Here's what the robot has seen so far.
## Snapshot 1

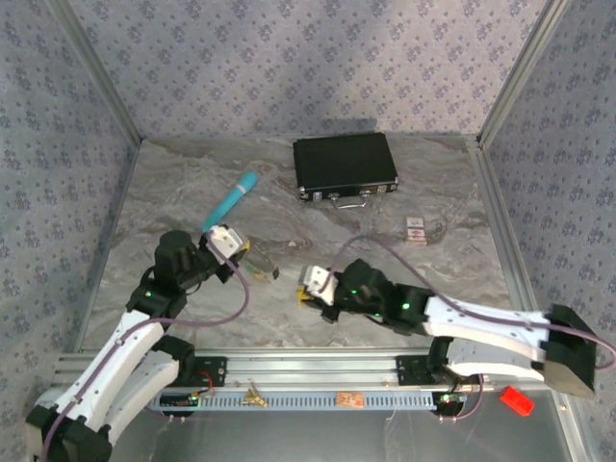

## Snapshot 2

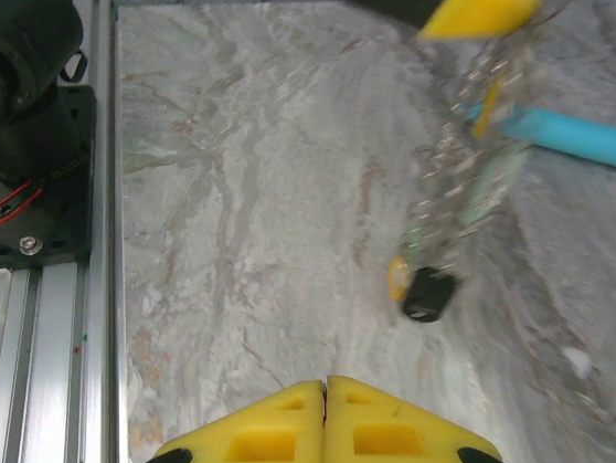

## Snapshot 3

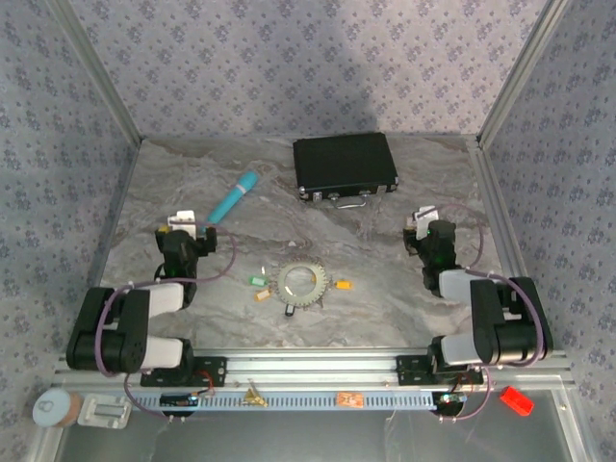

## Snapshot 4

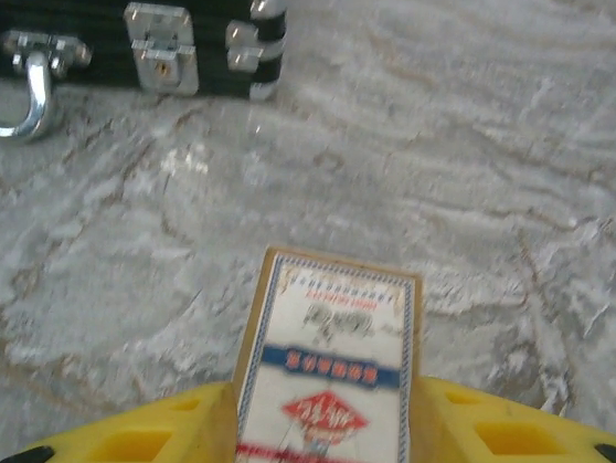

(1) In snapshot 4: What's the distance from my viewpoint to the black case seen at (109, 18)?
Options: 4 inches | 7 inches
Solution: 7 inches
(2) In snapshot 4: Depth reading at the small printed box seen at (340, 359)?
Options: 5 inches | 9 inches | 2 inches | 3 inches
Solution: 5 inches
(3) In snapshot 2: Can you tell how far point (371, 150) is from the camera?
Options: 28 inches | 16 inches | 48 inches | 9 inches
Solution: 16 inches
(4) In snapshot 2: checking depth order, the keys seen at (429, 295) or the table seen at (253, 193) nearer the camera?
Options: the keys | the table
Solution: the keys
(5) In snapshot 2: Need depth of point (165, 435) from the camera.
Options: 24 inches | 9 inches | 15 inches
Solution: 9 inches
